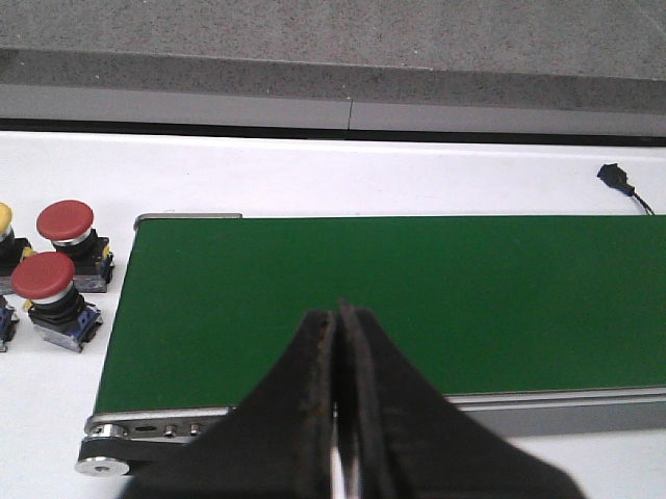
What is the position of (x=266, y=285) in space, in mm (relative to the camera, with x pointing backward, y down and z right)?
(-354, 41, -47)

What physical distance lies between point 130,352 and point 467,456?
0.293 meters

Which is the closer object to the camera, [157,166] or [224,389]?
[224,389]

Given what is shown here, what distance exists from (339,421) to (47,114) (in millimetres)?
557

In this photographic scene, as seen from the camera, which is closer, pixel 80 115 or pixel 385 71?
pixel 385 71

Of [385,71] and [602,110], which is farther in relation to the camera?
[602,110]

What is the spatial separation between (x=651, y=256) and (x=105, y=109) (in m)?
0.528

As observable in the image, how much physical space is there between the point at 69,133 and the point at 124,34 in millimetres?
124

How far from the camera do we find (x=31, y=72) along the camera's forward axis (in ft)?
1.637

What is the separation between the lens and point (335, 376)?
4.14 inches

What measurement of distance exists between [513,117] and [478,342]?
13.02 inches

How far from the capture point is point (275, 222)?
393 mm

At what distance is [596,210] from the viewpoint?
53.3 centimetres

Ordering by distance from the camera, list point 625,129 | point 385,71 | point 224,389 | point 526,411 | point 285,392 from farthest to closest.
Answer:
point 625,129
point 385,71
point 526,411
point 224,389
point 285,392

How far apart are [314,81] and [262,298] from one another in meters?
0.263

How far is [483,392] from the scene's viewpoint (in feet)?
1.030

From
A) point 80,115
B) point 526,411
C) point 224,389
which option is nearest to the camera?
point 224,389

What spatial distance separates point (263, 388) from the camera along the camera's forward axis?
0.080m

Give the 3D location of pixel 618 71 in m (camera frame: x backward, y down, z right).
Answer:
(-0.539, -0.163, 0.298)

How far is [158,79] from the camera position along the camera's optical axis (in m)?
0.511

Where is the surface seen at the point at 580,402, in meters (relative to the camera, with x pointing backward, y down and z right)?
(-0.324, 0.111, 0.155)

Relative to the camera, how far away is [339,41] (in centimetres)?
53.5

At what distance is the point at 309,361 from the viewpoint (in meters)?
0.088
